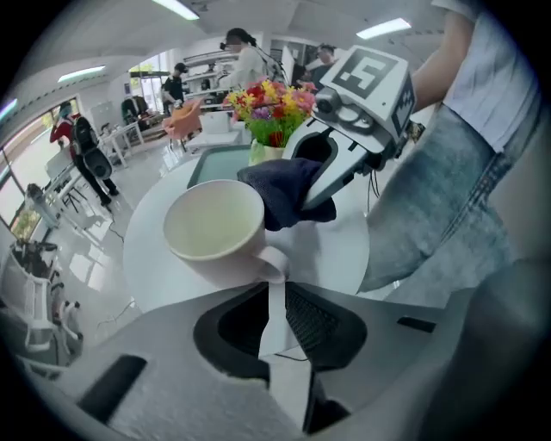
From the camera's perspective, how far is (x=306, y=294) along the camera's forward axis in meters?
0.08

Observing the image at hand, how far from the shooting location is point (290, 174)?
0.12 metres

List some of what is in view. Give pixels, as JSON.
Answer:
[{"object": "cream mug", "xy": [213, 226]}]

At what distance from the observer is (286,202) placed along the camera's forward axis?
0.384 feet

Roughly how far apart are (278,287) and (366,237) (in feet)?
0.56

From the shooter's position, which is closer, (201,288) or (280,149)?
(201,288)

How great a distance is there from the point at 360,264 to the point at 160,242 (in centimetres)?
30.5

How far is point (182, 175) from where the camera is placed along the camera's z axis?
10.64 inches

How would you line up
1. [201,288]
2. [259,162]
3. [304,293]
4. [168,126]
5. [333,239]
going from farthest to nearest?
[168,126] → [259,162] → [333,239] → [201,288] → [304,293]

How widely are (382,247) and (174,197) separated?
1.262ft

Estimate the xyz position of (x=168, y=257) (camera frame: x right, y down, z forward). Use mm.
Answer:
(-153, 54, 151)

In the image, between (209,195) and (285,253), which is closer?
(209,195)

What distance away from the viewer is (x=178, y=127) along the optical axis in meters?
1.47

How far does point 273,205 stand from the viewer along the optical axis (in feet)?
0.36

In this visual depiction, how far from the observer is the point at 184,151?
5.956 ft

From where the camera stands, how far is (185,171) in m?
0.28

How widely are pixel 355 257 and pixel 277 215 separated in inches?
5.77

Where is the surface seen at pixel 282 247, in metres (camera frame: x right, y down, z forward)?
(0.010, 0.040, 0.179)
